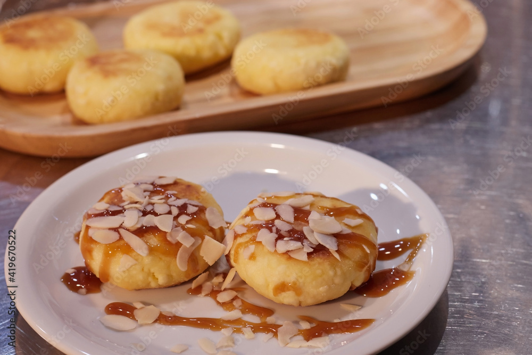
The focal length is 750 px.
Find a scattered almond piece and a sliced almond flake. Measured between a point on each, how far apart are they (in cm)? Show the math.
Scattered almond piece: at (118, 322), depth: about 32.6 cm
Sliced almond flake: at (105, 221), depth: about 34.5 cm
Gap in the image plane: about 4.4 cm
Depth gap = 34.5 - 32.6 = 1.9 cm
Distance = sqrt(gap in the image plane^2 + depth gap^2) = sqrt(4.4^2 + 1.9^2) = 4.8 cm
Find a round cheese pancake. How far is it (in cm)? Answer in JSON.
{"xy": [301, 247], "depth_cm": 32.7}
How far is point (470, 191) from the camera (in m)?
0.444
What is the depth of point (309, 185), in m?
0.413
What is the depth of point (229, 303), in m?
0.338
